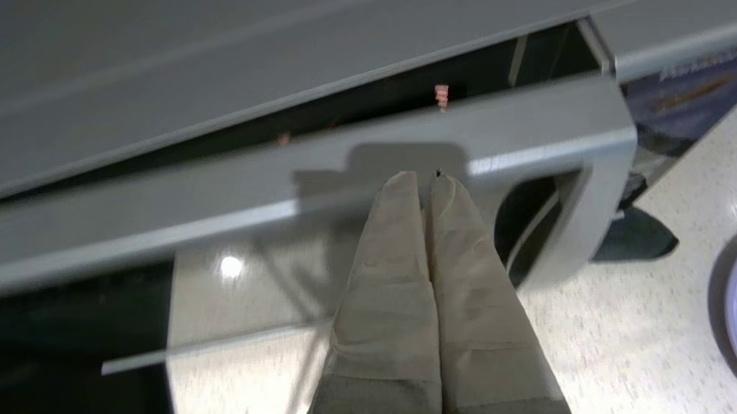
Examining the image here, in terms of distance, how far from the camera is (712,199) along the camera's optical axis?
45.5 cm

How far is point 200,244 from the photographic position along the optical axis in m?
0.202

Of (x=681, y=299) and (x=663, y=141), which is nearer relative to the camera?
(x=663, y=141)

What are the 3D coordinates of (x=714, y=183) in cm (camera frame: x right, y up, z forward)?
(33.3, 2.3, 46.0)

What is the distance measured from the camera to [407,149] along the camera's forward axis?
203 millimetres

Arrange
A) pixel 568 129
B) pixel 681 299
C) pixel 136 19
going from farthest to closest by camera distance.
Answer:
pixel 681 299 → pixel 136 19 → pixel 568 129

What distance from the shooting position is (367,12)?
0.765 ft

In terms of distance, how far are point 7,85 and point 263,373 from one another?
308 millimetres

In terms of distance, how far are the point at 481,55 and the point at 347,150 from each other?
7.6 cm

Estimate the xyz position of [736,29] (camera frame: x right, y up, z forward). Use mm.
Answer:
(153, 74, 200)

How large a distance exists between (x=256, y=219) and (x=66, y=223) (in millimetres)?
86

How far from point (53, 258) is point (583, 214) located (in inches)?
9.77

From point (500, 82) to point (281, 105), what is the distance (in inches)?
4.18

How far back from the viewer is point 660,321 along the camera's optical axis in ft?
1.394

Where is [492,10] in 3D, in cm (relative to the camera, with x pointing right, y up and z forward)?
(5.6, 8.9, 22.1)

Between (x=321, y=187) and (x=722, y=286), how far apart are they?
414 millimetres

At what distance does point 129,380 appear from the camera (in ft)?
1.493

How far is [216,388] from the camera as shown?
44.9 cm

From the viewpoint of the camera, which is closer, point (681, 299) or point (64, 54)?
point (64, 54)

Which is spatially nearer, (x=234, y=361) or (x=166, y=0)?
(x=166, y=0)

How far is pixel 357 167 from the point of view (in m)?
0.203

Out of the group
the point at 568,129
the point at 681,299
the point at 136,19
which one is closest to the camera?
the point at 568,129

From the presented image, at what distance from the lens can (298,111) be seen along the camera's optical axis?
0.228 meters
